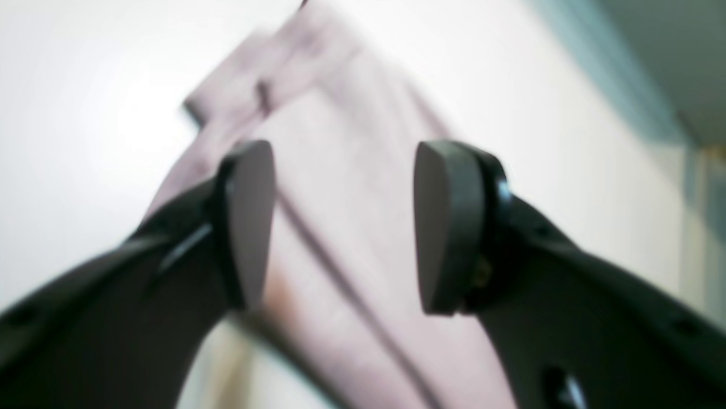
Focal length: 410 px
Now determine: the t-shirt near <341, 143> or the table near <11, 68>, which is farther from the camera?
Looks like the t-shirt.
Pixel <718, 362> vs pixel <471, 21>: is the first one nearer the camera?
yep
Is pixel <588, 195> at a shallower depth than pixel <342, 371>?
nope
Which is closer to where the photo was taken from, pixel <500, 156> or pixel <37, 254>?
Pixel <37, 254>, it seems.
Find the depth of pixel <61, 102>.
About 18.1 cm from the camera.
